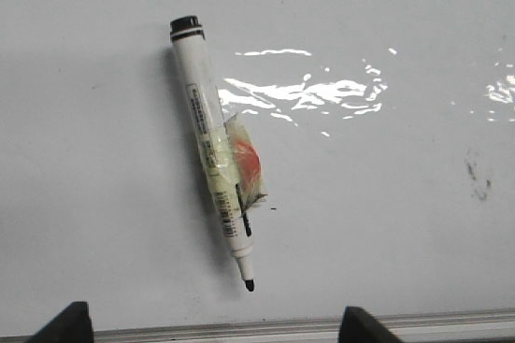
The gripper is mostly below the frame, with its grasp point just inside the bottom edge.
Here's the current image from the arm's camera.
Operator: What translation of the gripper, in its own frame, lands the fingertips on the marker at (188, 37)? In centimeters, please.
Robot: 1.1 centimeters left, 7.0 centimeters up and 12.5 centimeters forward to reach the marker.
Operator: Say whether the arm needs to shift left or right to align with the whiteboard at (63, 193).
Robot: Left, that's it.
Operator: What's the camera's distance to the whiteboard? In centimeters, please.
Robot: Its depth is about 24.1 centimeters.
